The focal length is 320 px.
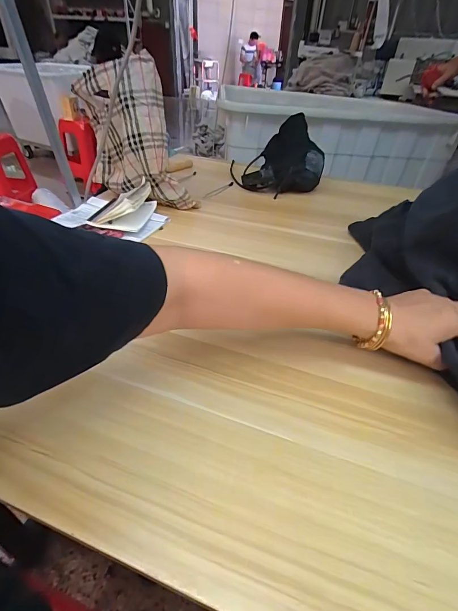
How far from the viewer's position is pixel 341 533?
25.6cm

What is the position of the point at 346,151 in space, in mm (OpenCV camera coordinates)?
(423, -558, 1162)

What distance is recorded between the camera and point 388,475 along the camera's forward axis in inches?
11.45

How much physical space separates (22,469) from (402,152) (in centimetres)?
139.7

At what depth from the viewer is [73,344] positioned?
0.225 meters

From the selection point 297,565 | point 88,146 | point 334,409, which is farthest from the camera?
point 88,146

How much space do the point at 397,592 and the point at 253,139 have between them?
1.169 meters

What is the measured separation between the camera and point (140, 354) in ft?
1.283

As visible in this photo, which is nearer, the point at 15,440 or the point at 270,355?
the point at 15,440

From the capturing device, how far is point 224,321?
0.335 m

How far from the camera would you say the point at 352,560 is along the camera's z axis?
24.2cm

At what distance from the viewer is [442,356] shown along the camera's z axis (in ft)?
1.119

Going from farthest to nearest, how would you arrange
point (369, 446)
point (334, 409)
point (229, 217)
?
1. point (229, 217)
2. point (334, 409)
3. point (369, 446)

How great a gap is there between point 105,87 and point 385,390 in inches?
27.43

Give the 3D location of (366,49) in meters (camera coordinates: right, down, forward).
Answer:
(0.888, -1.657, 2.079)

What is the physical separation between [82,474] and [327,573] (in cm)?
21.2

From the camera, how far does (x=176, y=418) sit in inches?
12.91

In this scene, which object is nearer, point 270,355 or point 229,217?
point 270,355

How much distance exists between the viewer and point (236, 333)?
419 millimetres

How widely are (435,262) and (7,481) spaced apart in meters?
0.513

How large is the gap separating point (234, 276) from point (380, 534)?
24.5 cm

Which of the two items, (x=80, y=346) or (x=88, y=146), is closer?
(x=80, y=346)

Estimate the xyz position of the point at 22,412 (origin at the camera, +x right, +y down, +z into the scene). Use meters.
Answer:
(-0.207, 0.108, 0.324)
